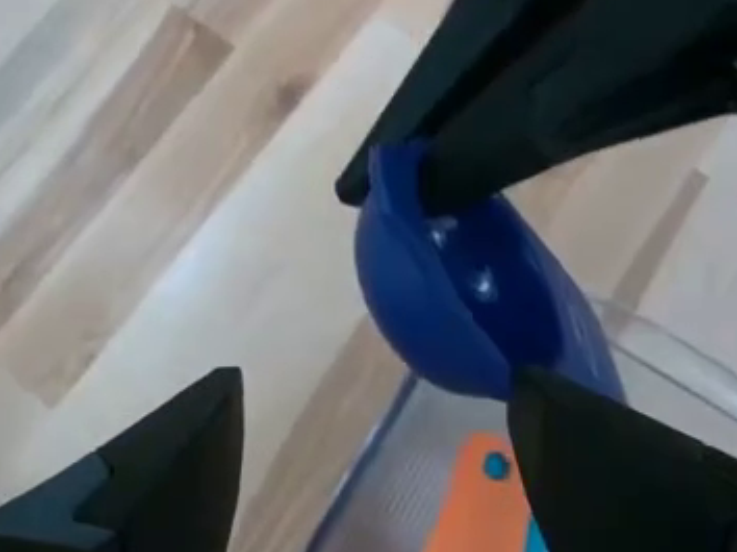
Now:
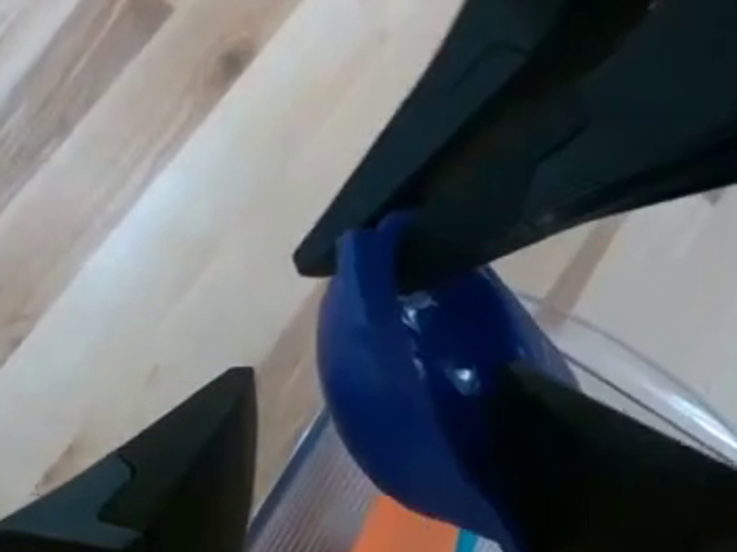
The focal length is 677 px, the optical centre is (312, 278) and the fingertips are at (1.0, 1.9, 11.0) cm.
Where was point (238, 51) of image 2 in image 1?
[294, 84]
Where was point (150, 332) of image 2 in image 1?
[214, 351]
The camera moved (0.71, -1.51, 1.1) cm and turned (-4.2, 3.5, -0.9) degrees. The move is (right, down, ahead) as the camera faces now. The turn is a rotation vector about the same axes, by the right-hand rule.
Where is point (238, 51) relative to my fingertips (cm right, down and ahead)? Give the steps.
Match in image 1: (294, 84)
Lens distortion: small
Corrected for the turn = (294, 84) rotated by (4.2, -3.5, 0.9) degrees = (255, 28)
Shift in y = 28 - 51 = -23 px
Pixels from centre = 28 - 278 = -250 px
Depth = (focal length * move down - pixels from centre * move ahead) / shift = (677 * (-1.51) - (-250) * 1.1) / (-23) = (-1022.27 - (-275)) / (-23) = -747.27 / (-23) = 32.5 cm
Right of the camera = (x - centre x) * depth / focal length = (238 - 312) * 32.5 / 677 = -3.6 cm
Down from the camera = (y - centre y) * depth / focal length = (51 - 278) * 32.5 / 677 = -10.9 cm
From the fingertips = (right, down, depth) - fingertips = (-3.6, -10.9, 32.5) - (1.0, 1.9, 11.0) = (-4.6, -12.8, 21.5) cm
Between the fingers? no
